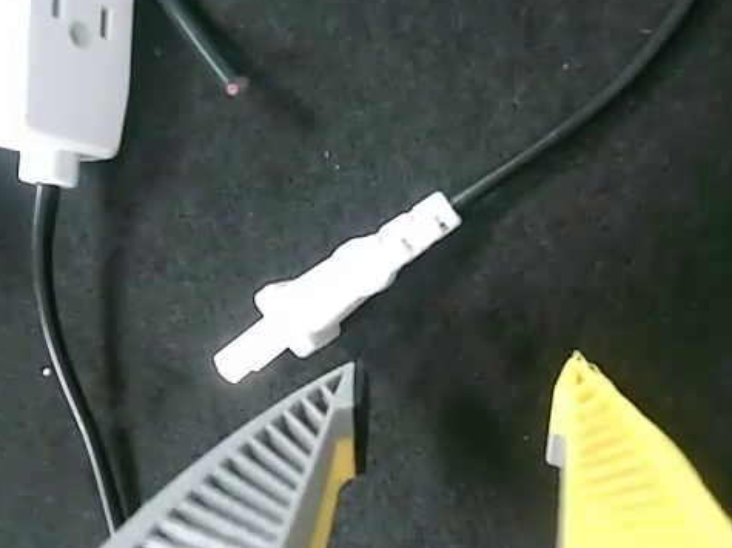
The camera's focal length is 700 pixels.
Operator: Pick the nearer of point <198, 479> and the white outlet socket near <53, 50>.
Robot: point <198, 479>
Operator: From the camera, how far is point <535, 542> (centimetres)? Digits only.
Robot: 13.1
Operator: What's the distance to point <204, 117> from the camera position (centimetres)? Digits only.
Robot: 16.2
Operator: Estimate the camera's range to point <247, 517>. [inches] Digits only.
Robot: 3.5
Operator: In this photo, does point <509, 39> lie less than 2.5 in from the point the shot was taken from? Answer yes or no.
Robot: No
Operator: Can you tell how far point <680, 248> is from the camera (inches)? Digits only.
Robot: 4.9
